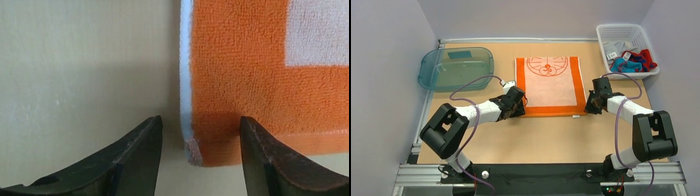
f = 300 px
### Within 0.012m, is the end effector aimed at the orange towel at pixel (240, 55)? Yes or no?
no

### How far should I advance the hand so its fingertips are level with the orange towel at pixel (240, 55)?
0.027m in the pointing direction.

